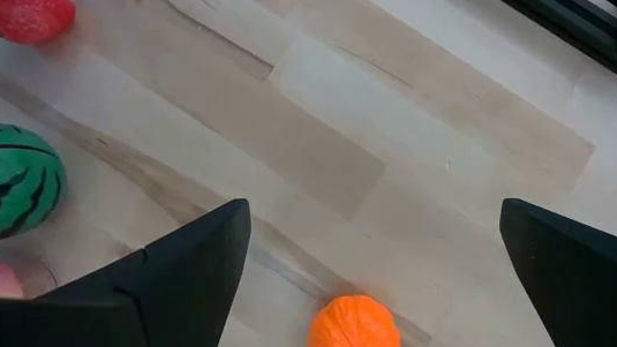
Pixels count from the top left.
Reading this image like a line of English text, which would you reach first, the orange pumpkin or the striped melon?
the striped melon
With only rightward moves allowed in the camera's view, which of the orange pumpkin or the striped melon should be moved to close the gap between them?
the striped melon
